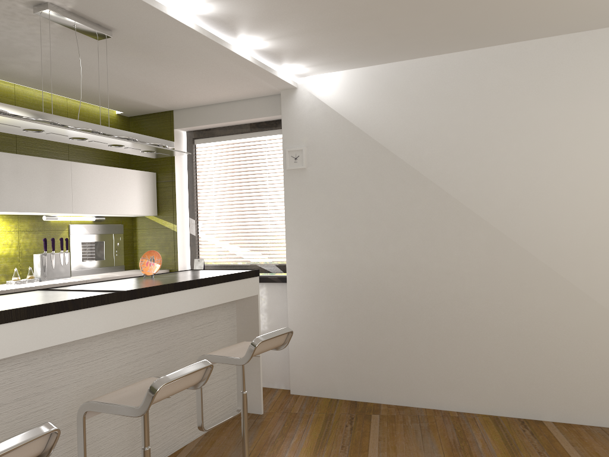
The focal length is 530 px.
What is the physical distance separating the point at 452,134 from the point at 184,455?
9.76ft

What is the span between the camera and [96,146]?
3236 millimetres

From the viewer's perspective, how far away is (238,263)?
46.6ft

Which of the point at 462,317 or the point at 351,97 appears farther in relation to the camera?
the point at 351,97

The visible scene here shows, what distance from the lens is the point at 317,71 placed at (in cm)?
441

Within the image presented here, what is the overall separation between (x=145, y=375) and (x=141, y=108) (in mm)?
2851

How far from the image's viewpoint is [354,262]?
14.4 ft

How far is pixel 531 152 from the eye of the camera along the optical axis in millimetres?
3822

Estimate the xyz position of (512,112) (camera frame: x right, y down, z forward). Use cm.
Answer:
(153, -85, 387)

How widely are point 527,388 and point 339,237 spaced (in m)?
1.82

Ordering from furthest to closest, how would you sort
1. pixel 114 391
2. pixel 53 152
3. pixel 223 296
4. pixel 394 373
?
pixel 53 152, pixel 394 373, pixel 223 296, pixel 114 391

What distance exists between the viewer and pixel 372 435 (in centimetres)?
364

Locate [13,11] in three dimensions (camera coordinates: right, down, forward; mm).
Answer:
(-1583, -1179, 2868)

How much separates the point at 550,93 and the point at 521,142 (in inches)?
15.2

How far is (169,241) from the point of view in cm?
528

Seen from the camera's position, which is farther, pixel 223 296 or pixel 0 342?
pixel 223 296

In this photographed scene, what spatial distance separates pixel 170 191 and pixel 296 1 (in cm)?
273

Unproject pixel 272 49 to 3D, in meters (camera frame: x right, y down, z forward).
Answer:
(-0.23, -1.30, 3.83)

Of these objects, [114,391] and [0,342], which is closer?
[0,342]

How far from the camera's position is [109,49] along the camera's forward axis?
138 inches

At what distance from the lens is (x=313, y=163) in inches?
178

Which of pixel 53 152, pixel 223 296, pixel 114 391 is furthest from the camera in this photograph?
pixel 53 152

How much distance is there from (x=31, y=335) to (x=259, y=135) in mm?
3170
